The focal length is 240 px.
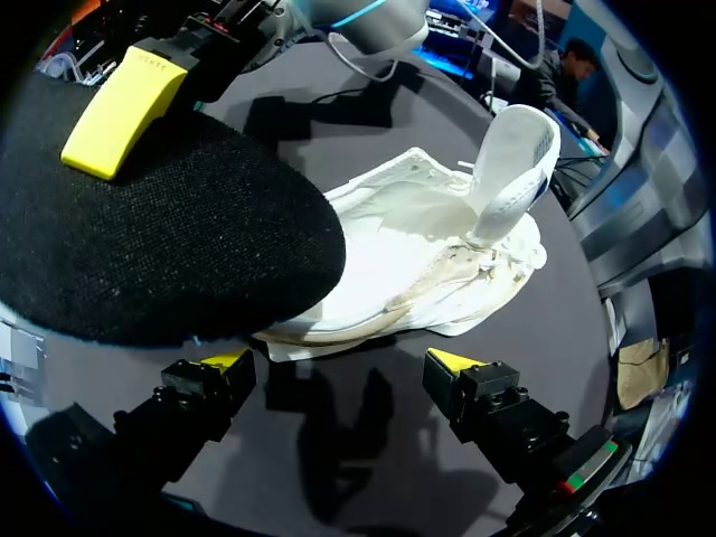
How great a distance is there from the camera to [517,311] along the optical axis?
0.206 m

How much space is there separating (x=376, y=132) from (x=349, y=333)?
29.1 centimetres

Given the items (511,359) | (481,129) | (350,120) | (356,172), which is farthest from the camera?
(481,129)

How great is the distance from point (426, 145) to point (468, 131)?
12.2 centimetres

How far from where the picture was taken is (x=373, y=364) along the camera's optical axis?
0.181m

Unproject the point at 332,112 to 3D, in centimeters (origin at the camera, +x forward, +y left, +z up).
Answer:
(31.1, 2.8, 24.2)

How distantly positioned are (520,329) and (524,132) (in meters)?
0.204

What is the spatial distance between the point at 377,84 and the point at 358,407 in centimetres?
52.7

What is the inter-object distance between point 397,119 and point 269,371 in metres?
0.377

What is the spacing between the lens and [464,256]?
0.106m

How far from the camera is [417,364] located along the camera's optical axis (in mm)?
183

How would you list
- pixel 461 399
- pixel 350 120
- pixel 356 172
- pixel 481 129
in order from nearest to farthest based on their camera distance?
1. pixel 461 399
2. pixel 356 172
3. pixel 350 120
4. pixel 481 129

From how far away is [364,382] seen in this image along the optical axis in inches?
6.89

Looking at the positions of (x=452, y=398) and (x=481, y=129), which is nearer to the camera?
(x=452, y=398)

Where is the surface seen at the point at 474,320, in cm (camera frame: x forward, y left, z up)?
(17.8, -10.5, -4.4)

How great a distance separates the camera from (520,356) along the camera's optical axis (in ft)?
0.612

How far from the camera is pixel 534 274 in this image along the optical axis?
22.5 cm

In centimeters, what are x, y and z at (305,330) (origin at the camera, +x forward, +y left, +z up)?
(10.8, 2.1, -3.0)

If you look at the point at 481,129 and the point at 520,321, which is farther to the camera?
the point at 481,129

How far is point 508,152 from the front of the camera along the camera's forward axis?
0.299 ft

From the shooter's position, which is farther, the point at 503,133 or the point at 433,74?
the point at 433,74

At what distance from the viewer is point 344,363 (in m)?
0.180
